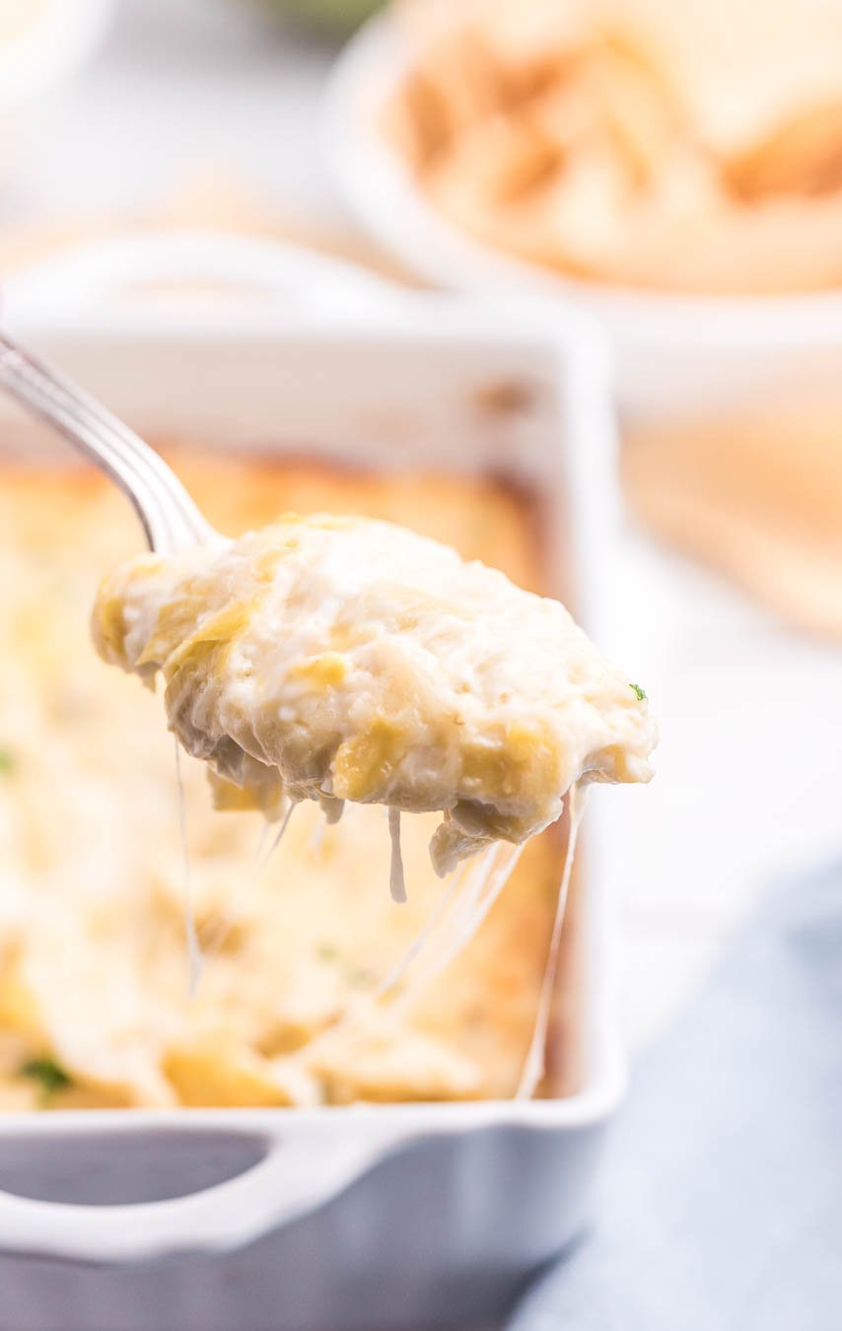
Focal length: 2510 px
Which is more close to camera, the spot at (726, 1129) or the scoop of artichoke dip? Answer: the scoop of artichoke dip
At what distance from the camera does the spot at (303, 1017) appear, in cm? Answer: ~44.7 centimeters
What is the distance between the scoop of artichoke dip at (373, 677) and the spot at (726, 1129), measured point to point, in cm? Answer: ~15.4 centimeters
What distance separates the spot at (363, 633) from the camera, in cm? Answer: ~34.6 centimeters
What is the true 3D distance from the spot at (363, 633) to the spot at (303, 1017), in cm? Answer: ~12.2 centimeters
